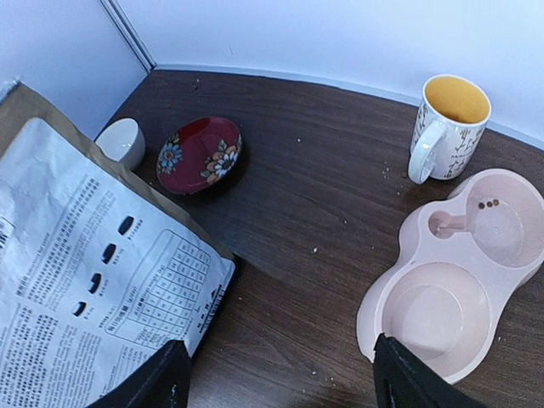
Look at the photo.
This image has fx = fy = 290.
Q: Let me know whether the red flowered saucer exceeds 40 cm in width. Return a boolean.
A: False
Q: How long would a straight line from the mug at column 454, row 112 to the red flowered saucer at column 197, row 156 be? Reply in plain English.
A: My estimate is 39.8 cm.
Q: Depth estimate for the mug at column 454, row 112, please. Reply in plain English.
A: 31.9 cm or so.
